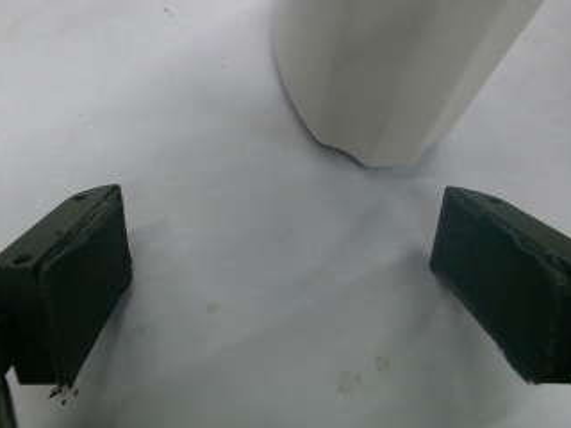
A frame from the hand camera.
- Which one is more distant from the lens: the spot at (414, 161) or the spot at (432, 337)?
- The spot at (414, 161) lies farther out.
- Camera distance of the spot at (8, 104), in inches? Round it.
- Roughly 5 inches.
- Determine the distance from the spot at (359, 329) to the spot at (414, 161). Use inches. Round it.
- That's roughly 2 inches.
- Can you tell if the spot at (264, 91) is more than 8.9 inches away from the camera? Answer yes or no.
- no
